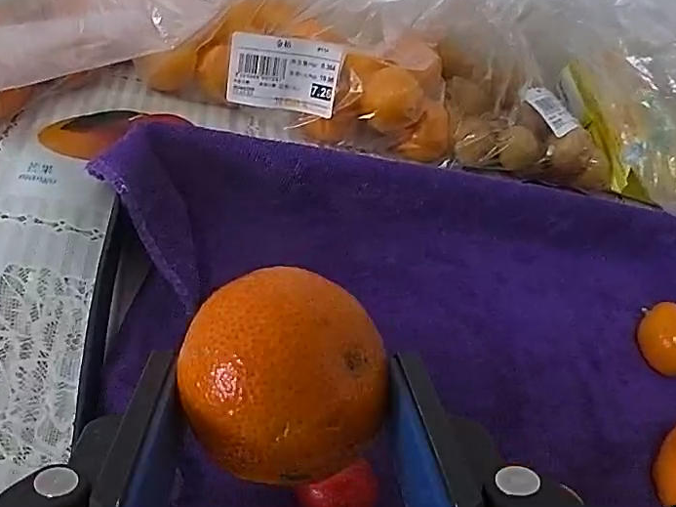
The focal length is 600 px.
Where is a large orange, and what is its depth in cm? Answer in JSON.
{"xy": [283, 374], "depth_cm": 9.8}
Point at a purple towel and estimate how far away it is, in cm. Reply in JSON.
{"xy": [491, 260], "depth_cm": 26.9}
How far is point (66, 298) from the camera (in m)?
0.206
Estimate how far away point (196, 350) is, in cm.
10.4
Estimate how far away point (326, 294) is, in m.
0.111
